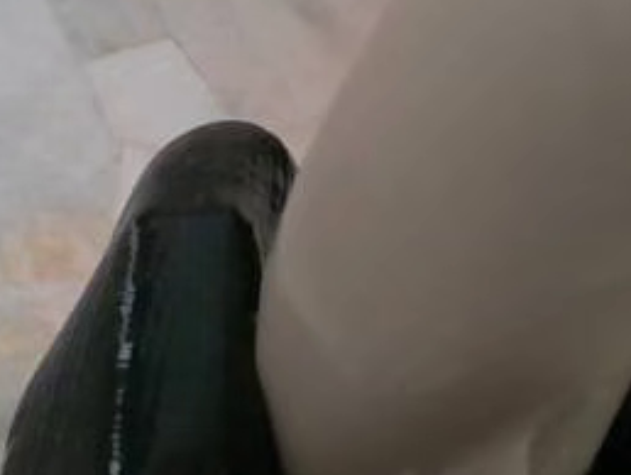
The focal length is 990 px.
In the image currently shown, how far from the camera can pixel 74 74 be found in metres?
0.99

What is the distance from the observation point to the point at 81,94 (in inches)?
38.66

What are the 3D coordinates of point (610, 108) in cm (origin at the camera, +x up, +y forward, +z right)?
(0.9, 6.7, 2.0)

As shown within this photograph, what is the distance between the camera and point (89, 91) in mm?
985

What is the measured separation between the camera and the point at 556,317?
0.262 ft

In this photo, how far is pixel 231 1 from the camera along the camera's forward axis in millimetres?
1076

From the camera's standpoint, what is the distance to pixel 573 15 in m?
0.07

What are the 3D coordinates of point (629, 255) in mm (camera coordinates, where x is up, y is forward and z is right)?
(-1, 75, 23)

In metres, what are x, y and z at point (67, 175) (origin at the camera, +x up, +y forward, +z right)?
(0.060, 0.927, -0.237)

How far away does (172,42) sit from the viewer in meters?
1.03

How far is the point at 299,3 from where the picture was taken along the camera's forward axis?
1.09 metres

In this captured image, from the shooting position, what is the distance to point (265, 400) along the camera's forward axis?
2.74 inches
